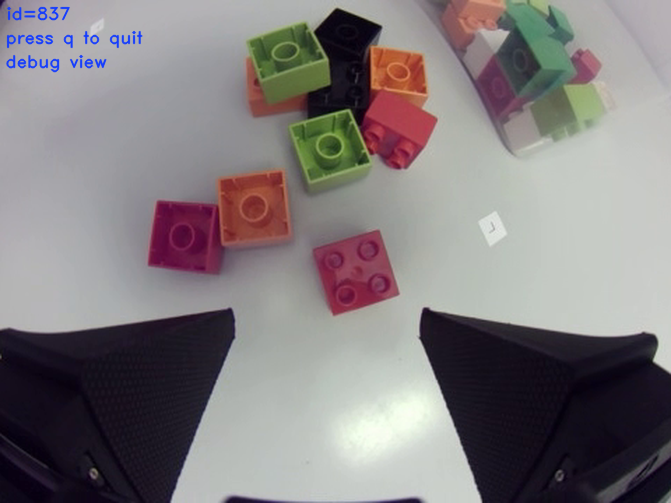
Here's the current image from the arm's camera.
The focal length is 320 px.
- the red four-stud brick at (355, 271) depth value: 14.1 centimeters
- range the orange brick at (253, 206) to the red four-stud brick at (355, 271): 5.6 centimeters
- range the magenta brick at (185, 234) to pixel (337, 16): 15.3 centimeters
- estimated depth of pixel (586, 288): 17.1 centimeters
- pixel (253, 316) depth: 15.4 centimeters
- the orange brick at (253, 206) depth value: 14.4 centimeters
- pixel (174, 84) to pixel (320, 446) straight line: 23.2 centimeters
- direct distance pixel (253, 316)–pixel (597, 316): 23.2 centimeters
